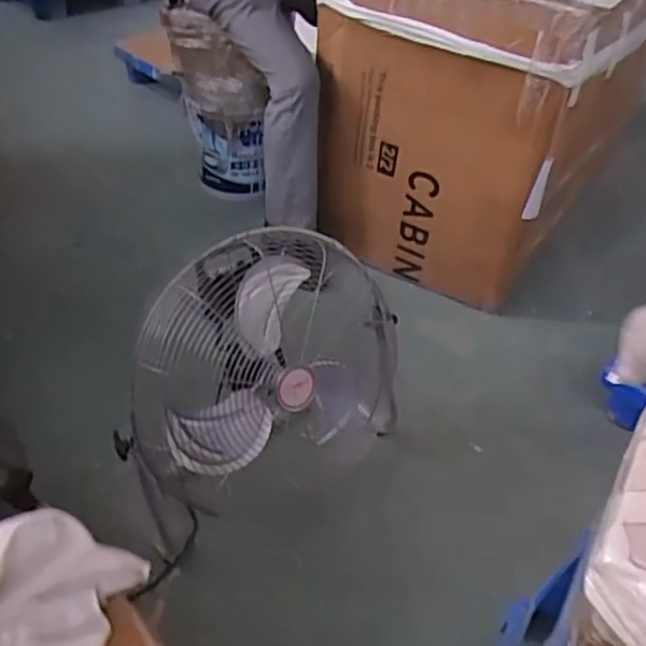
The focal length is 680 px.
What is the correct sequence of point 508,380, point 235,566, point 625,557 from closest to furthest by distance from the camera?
point 625,557
point 235,566
point 508,380

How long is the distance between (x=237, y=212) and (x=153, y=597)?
1.211 metres

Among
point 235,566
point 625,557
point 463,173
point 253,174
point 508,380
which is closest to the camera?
point 625,557

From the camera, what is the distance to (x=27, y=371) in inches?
70.11

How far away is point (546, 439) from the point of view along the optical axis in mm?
1369

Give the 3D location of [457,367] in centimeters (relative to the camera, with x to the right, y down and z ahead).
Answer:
(33.8, 11.3, 171.3)

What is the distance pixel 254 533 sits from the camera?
45.77 inches

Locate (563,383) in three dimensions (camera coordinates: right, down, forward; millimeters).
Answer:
(528, 134, 1490)

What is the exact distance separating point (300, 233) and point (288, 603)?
60.4cm

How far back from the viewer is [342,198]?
65.94 inches

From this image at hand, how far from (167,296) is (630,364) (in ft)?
2.176

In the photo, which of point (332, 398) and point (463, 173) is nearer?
point (332, 398)

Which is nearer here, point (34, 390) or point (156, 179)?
point (34, 390)

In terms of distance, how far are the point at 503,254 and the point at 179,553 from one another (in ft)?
3.287

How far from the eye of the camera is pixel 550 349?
170.4 centimetres

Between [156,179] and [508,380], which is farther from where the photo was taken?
[156,179]

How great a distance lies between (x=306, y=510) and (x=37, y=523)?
899 mm

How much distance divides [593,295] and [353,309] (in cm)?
78.4

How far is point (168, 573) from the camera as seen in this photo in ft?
3.632

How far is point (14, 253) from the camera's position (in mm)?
1732

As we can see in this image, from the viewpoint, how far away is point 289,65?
1.464 m

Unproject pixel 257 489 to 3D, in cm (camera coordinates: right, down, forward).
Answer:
(-11.5, 29.2, 119.3)

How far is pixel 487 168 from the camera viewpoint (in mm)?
1493
